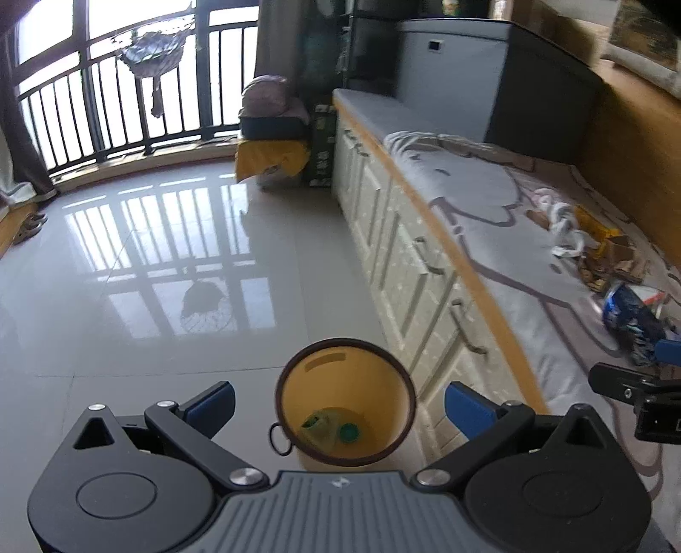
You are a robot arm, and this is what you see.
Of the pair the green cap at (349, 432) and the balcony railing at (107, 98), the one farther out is the balcony railing.
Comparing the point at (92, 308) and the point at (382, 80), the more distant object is the point at (382, 80).
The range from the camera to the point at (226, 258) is 115.8cm.
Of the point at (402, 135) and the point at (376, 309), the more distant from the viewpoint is the point at (376, 309).
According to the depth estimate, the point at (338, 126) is 125.7cm from the camera.
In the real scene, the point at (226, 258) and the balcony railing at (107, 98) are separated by 160.5cm, point to point.
